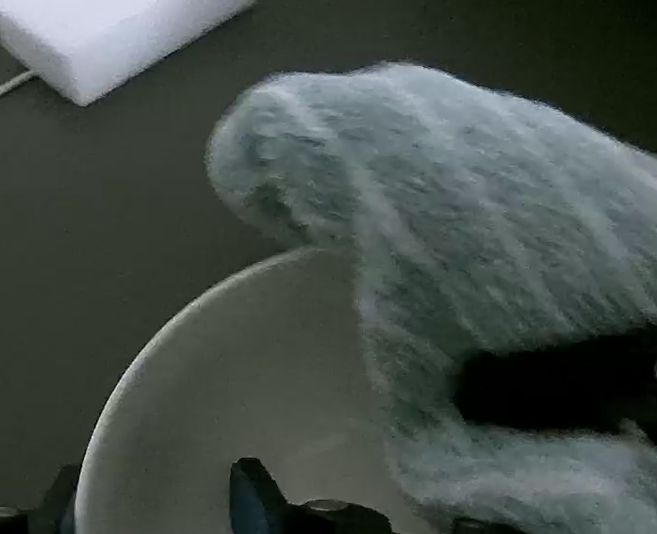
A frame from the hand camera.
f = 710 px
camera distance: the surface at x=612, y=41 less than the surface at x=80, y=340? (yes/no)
No

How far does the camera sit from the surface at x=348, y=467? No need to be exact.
6 inches

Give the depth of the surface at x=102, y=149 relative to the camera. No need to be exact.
10 inches

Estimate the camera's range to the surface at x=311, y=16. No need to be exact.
12 inches

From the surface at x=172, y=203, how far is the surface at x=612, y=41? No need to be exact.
8 inches

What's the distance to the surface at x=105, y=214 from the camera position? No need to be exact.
9 inches

